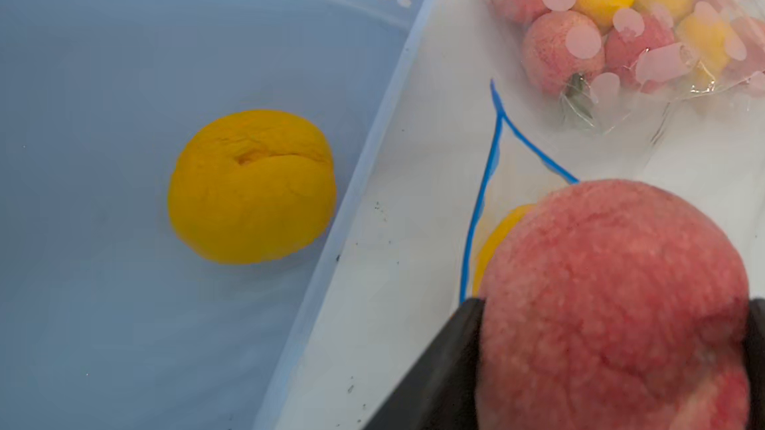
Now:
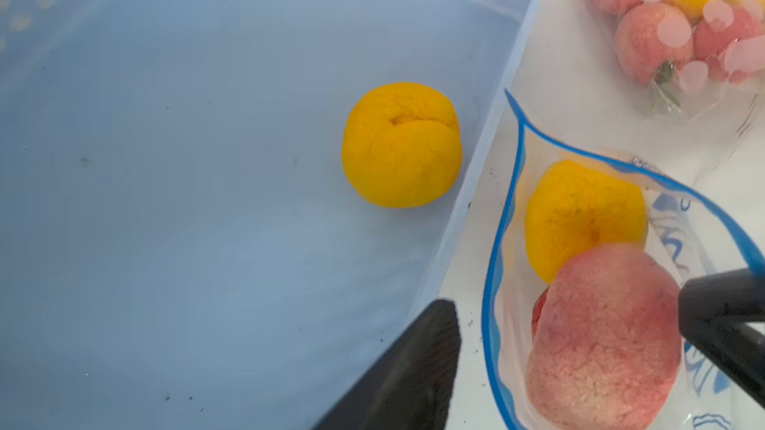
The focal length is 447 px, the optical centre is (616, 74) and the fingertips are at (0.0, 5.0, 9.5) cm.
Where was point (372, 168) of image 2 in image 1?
[211, 218]
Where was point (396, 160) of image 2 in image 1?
[244, 207]
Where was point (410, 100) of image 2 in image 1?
[264, 132]
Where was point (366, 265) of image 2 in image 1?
[202, 340]
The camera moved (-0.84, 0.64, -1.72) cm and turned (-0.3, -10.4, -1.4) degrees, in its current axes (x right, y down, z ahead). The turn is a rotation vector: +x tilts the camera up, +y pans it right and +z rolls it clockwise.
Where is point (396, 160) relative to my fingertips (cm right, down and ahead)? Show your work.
Same point in image 1: (244, 207)
Lens distortion: small
Without the rotation = (244, 207) rotated by (0.3, 10.4, 1.4) degrees = (362, 182)
Parallax in x = 362 - 396 = -34 px
Pixels from centre = 362 - 616 = -254 px
Depth = (focal length * move right - pixels from centre * move ahead) / parallax = (447 * (-0.84) - (-254) * (-1.72)) / (-34) = (-375.48 - 436.88) / (-34) = -812.36 / (-34) = 23.9 cm
Right of the camera ≈ -11.7 cm
Down from the camera ≈ 4.4 cm
From the fingertips = (right, down, depth) - fingertips = (-11.7, 4.4, 23.9) - (0.0, 5.0, 9.5) = (-11.7, -0.6, 14.4) cm
Between the fingers? no
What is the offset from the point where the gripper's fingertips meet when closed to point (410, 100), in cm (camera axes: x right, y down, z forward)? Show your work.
Same point in image 1: (264, 132)
Lens distortion: small
Without the rotation = (264, 132) rotated by (0.3, 10.4, 1.4) degrees = (379, 117)
Parallax in x = 379 - 410 = -31 px
Pixels from centre = 379 - 616 = -237 px
Depth = (focal length * move right - pixels from centre * move ahead) / parallax = (447 * (-0.84) - (-237) * (-1.72)) / (-31) = (-375.48 - 407.64) / (-31) = -783.12 / (-31) = 25.3 cm
Right of the camera = (x - centre x) * depth / focal length = (410 - 616) * 25.3 / 447 = -11.7 cm
Down from the camera = (y - centre y) * depth / focal length = (100 - 74) * 25.3 / 447 = 1.5 cm
From the fingertips = (right, down, depth) - fingertips = (-11.7, 1.5, 25.3) - (0.0, 5.0, 9.5) = (-11.7, -3.5, 15.8) cm
Between the fingers? no
